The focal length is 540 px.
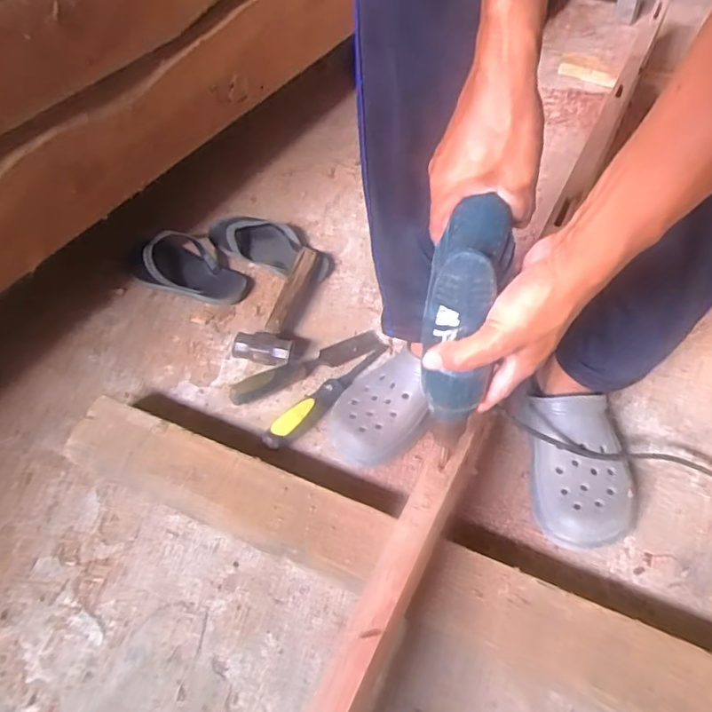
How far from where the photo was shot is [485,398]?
449 millimetres

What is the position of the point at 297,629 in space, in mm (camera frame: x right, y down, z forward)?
(-63, 295, 588)

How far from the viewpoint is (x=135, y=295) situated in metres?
0.946

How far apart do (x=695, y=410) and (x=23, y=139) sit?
964 millimetres

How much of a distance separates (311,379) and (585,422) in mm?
373

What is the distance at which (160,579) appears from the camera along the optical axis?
2.062 feet

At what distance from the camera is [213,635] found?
587 millimetres

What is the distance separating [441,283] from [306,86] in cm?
114.9

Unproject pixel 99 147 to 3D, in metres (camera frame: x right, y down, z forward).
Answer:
(-0.376, -0.305, 0.799)

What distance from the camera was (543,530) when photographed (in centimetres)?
62.3

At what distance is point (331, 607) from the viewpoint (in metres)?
0.599

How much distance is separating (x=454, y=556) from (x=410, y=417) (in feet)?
0.574

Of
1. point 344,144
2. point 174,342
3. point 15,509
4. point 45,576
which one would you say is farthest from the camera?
point 344,144

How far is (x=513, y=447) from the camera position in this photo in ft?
2.338

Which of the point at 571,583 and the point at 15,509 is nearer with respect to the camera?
the point at 571,583

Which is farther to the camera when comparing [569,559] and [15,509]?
[15,509]

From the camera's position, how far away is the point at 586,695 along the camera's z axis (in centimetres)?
50.6

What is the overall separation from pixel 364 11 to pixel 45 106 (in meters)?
0.496

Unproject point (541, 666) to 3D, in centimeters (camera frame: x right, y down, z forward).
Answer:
(17.8, 29.9, 52.4)

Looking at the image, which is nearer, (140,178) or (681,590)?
(681,590)

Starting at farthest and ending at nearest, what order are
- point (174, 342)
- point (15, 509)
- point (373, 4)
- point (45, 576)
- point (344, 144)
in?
point (344, 144) → point (174, 342) → point (15, 509) → point (45, 576) → point (373, 4)

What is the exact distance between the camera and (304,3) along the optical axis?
1076 mm

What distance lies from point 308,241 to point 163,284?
0.269m
